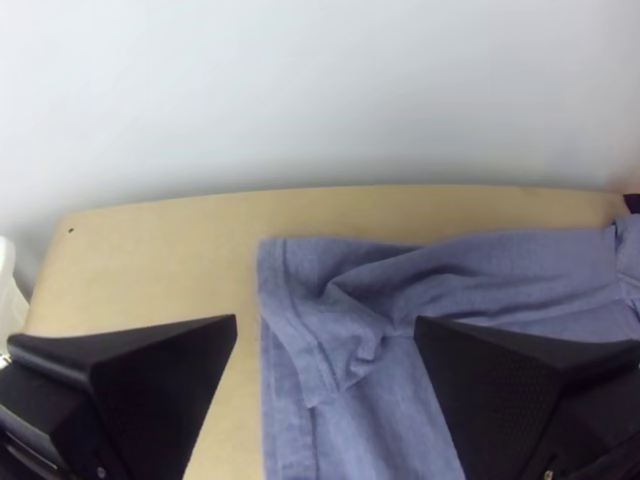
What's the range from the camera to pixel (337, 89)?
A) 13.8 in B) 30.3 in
A
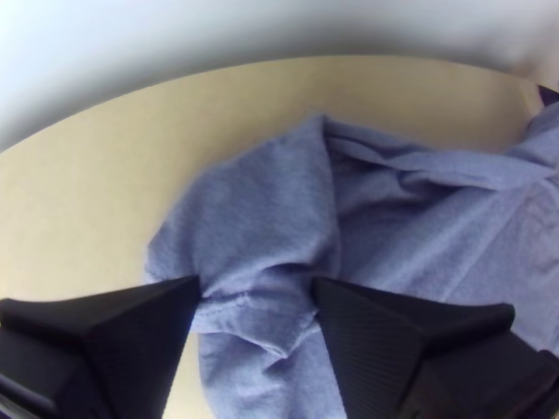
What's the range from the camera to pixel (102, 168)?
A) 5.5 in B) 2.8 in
A
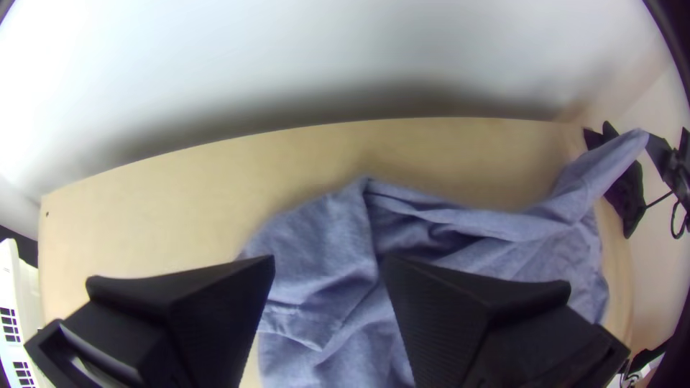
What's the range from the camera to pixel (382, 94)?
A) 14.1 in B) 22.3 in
A
